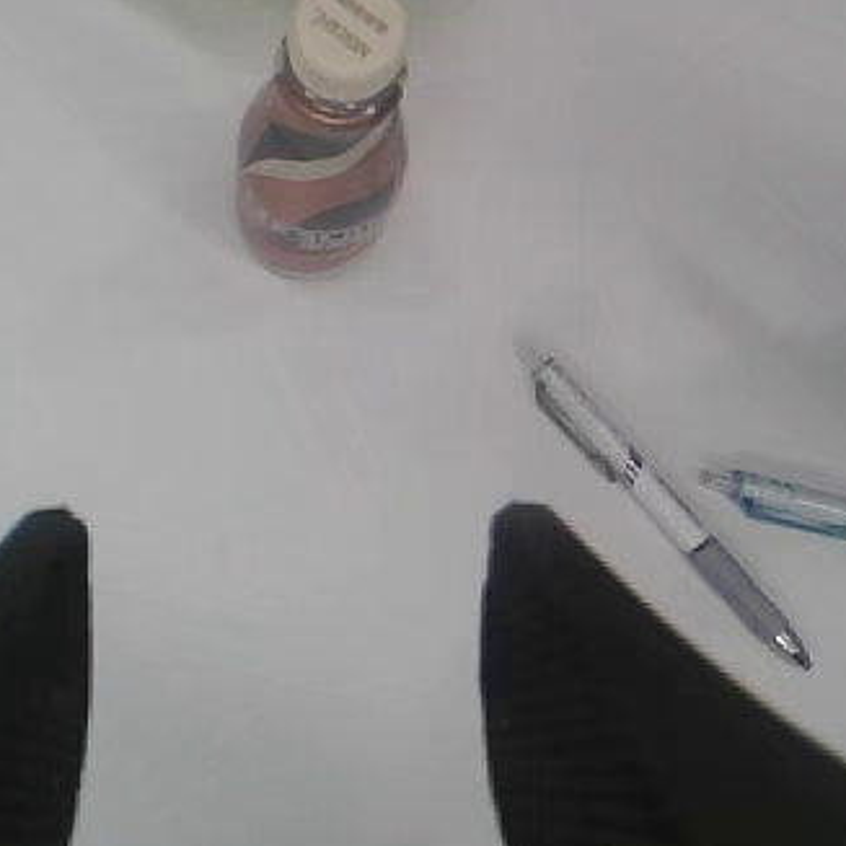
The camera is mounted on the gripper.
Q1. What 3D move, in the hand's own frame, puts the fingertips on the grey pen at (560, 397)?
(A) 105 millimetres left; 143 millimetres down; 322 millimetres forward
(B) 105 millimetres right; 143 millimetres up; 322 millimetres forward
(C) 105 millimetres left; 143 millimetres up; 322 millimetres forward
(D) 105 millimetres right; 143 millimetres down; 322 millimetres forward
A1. D

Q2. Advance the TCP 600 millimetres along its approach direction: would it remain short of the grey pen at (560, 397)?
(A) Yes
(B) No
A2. B

